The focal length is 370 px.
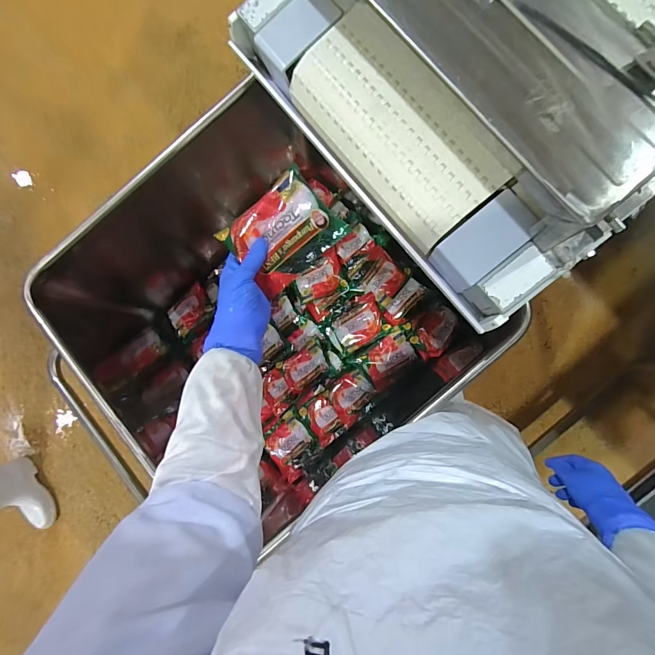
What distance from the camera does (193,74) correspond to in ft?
4.827

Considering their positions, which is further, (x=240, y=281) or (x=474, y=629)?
(x=240, y=281)

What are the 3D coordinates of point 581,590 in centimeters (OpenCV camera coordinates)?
(12.2, 12.6, 17.9)

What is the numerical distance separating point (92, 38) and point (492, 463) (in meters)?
2.089

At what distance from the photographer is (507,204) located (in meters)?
0.446

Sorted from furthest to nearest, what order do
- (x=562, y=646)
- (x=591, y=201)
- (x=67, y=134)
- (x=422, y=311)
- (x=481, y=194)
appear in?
(x=67, y=134)
(x=422, y=311)
(x=481, y=194)
(x=591, y=201)
(x=562, y=646)

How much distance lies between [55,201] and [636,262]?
2.156m

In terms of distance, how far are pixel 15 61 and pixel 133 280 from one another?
54.69 inches

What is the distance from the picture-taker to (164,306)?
3.632 ft

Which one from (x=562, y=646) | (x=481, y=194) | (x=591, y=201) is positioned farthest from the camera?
(x=481, y=194)

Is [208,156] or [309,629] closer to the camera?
[309,629]

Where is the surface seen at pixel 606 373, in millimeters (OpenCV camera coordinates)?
(872, 143, 1168)

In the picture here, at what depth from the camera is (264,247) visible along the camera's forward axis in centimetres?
48.9

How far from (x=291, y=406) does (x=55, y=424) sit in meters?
1.075

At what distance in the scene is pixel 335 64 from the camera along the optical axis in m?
0.481

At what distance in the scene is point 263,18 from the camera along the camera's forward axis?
1.657 feet

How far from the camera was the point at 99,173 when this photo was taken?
59.25 inches

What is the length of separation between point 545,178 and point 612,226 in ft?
0.463

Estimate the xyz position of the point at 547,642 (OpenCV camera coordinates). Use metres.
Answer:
(0.088, 0.126, 0.149)

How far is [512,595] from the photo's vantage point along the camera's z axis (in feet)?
0.581

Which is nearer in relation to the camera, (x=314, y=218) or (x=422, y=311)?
(x=314, y=218)

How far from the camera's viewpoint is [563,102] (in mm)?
352

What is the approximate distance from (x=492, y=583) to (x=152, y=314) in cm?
110.2
